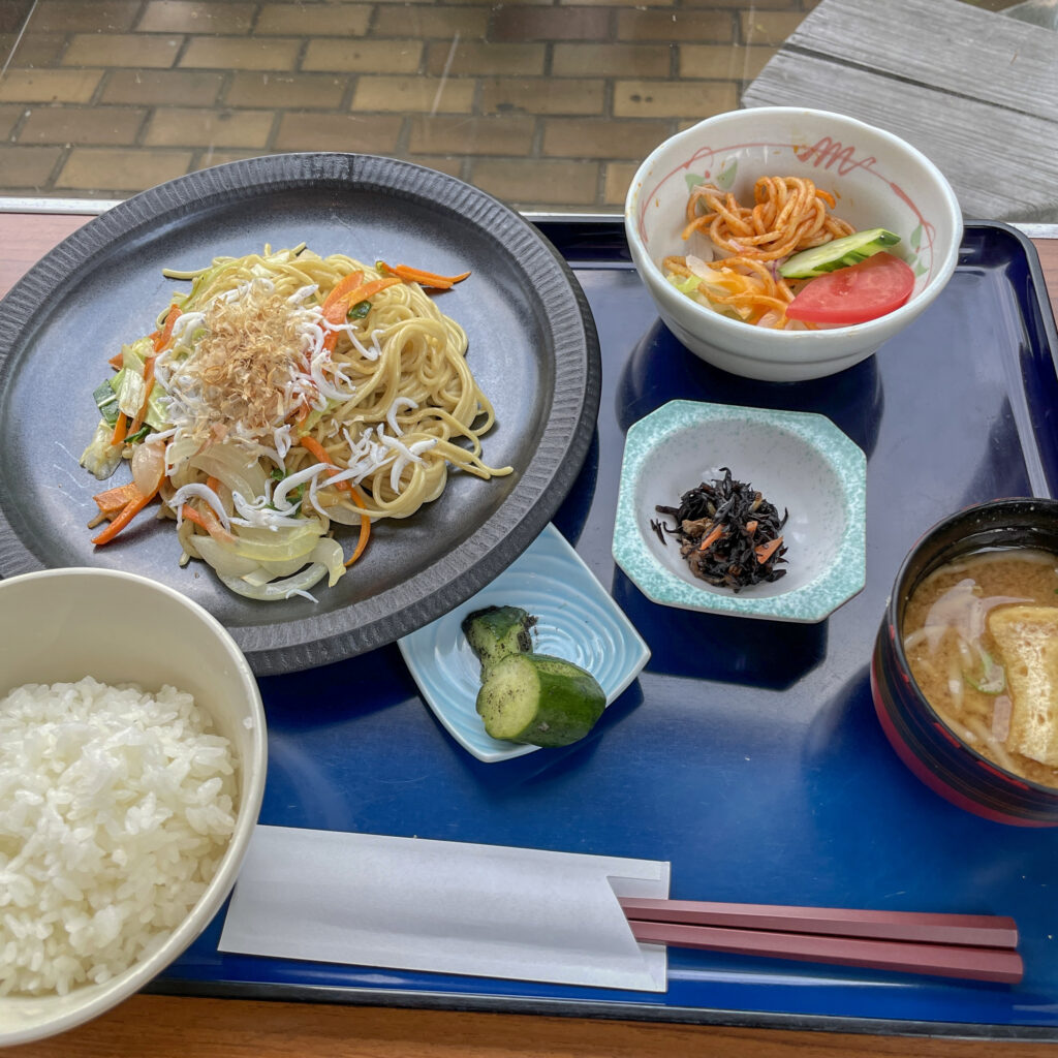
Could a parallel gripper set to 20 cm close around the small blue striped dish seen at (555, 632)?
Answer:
yep
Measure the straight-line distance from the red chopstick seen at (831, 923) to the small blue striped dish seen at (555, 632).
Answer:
12.9 cm
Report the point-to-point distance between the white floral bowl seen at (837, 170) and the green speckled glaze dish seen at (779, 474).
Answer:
12.7 cm
